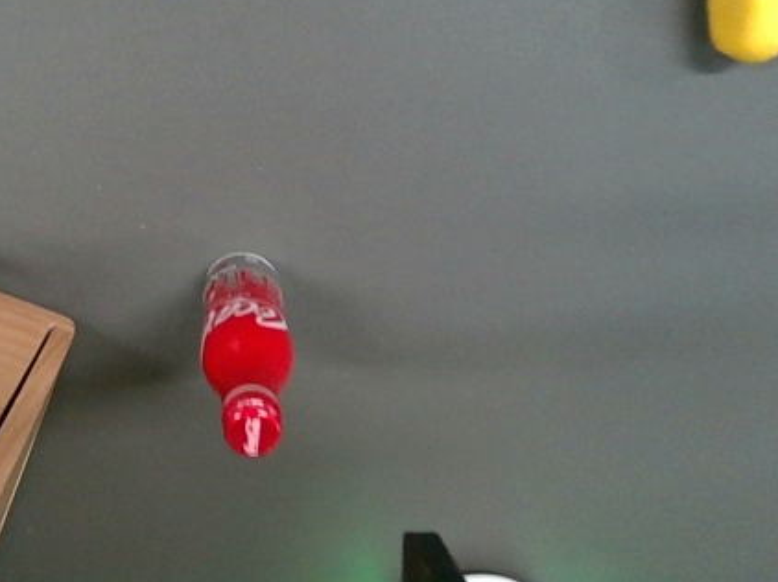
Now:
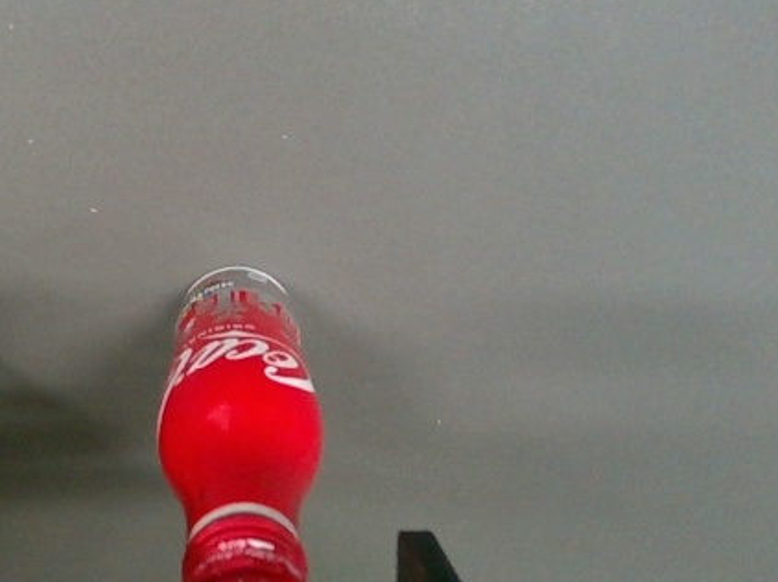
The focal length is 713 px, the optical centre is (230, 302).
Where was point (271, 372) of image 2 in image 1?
[261, 321]
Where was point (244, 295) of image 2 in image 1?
[243, 274]
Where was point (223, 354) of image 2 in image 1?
[233, 313]
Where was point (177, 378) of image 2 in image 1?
[208, 329]
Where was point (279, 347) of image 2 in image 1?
[265, 304]
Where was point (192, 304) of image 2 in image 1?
[212, 281]
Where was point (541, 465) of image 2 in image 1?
[455, 362]
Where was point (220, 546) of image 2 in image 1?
[237, 403]
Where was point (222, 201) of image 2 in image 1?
[224, 212]
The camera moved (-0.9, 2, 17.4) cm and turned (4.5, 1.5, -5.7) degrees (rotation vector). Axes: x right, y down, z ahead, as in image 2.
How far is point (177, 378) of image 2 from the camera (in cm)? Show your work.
Match in image 1: (208, 329)
Lens distortion: small
Corrected for the turn = (208, 329) rotated by (-4.5, -1.5, 5.7) degrees = (184, 382)
Parallax in x = 184 - 177 = 7 px, too small to triangulate
Depth by eye ≈ 22.6 cm
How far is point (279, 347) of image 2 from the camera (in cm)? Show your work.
Match in image 1: (265, 304)
Lens distortion: small
Corrected for the turn = (265, 304) rotated by (-4.5, -1.5, 5.7) degrees = (243, 363)
Parallax in x = 243 - 279 = -36 px
Pixels from centre = 243 - 230 = 13 px
Depth = (focal length · move right - pixels from centre · move ahead) / parallax = (713 · (-0.9) - 13 · 17.4) / (-36) = (-641.7 - 226.2) / (-36) = -867.9 / (-36) = 24.1 cm
